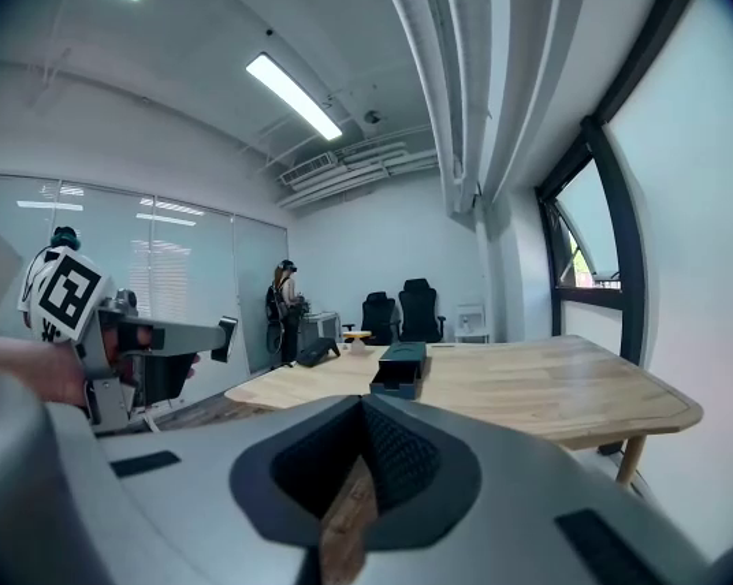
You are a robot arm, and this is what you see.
> How far is point (285, 142) from me, looking through this camera?
8.9 feet
> Checking: how far is point (492, 268) from my camera right now?
8.0 feet
> Say how much deeper point (226, 372) sits than point (436, 112).
4.7 feet
> Measure how much further back point (453, 209) is relative to point (532, 153).
5.5 feet
